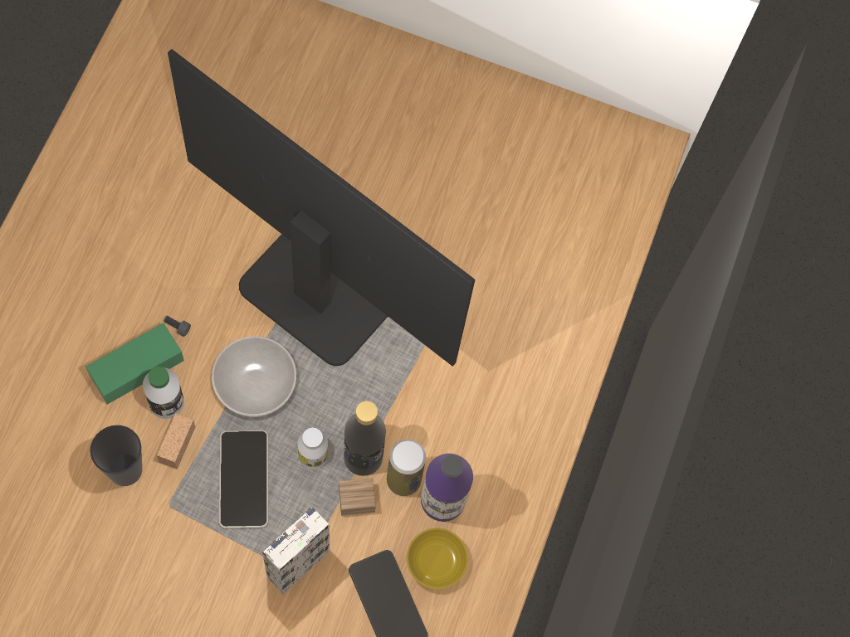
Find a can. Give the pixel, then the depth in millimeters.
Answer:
[406,467], 2220 millimeters

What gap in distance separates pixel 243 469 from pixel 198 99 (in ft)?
1.875

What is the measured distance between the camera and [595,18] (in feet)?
7.875

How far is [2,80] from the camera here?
11.656ft

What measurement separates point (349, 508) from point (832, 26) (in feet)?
6.797

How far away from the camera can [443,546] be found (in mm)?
2314

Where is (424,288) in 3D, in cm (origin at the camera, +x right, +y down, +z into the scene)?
(-0.1, -4.2, 210.9)

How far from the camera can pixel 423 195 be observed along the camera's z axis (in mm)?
2527

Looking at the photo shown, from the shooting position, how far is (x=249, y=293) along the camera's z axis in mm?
2435

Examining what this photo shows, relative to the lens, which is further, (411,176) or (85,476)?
(411,176)

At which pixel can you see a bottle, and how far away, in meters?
[163, 392], 2.274 meters

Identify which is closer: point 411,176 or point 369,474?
point 369,474

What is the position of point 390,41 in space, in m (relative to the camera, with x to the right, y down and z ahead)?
(-0.059, -0.473, 2.628)

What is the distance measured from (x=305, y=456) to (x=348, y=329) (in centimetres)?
23.7

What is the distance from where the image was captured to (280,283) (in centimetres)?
244.4

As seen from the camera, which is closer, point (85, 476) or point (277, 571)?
point (277, 571)

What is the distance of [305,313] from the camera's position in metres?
2.429

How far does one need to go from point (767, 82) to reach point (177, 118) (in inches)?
66.03

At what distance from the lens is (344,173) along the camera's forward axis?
253.3cm
